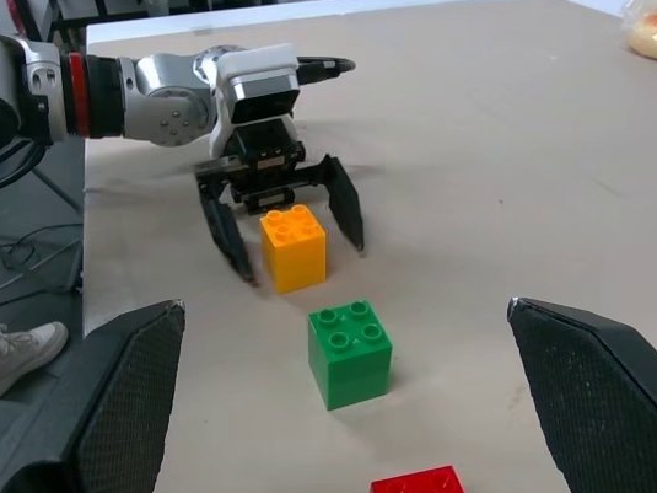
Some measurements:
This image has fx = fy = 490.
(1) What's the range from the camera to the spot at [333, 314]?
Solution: 21.7 centimeters
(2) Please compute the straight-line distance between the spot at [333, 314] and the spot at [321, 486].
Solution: 7.2 centimeters
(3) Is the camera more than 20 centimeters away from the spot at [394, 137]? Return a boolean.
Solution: True
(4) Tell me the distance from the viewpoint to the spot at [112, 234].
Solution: 33.7 centimeters
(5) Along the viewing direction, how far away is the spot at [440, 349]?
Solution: 25.4 centimeters
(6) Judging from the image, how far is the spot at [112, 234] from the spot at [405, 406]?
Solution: 23.3 centimeters
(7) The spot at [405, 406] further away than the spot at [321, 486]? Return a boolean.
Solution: True
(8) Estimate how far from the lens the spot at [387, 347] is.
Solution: 20.6 centimeters
